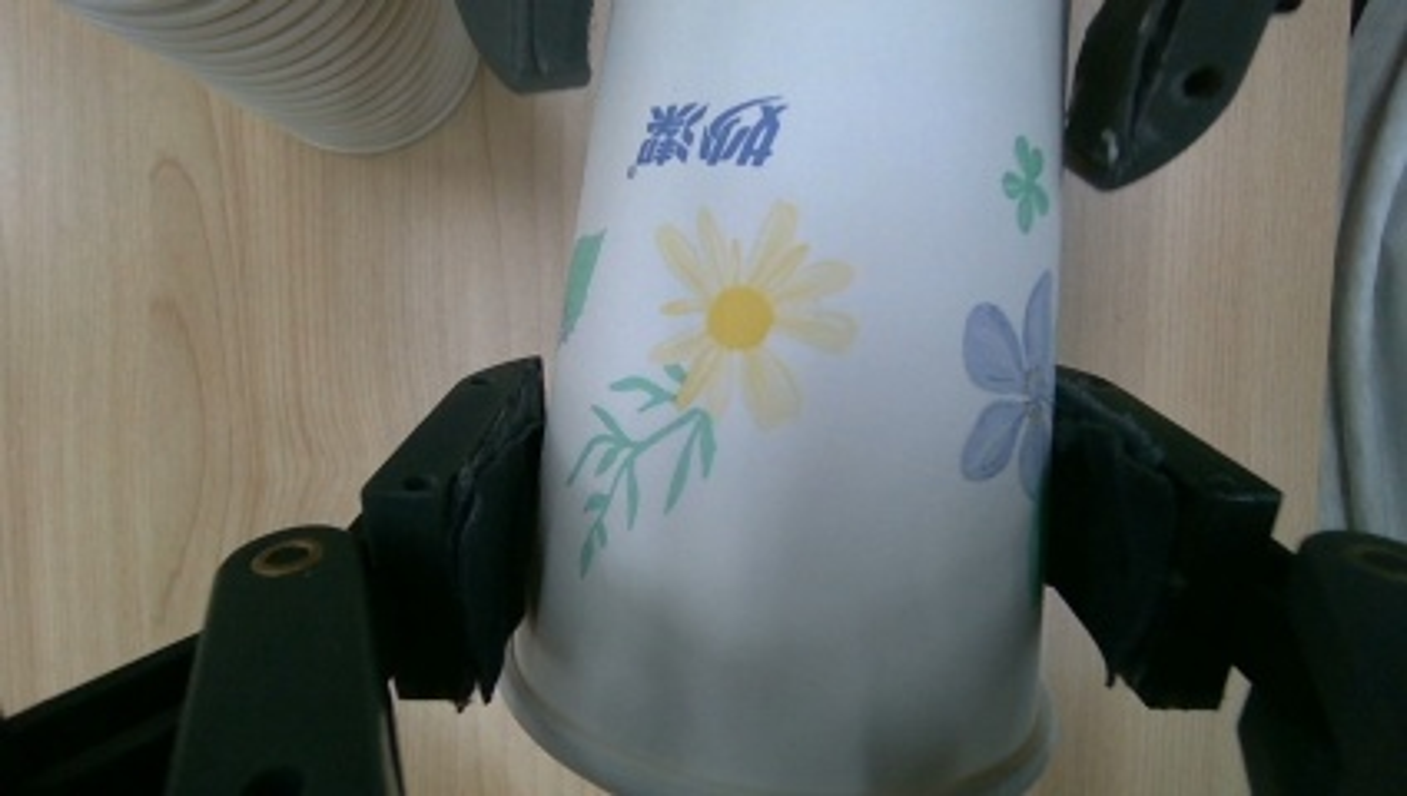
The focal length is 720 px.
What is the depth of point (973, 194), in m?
0.065
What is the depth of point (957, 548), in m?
0.070
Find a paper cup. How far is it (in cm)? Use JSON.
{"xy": [778, 638], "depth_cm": 6.4}
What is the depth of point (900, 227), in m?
0.065
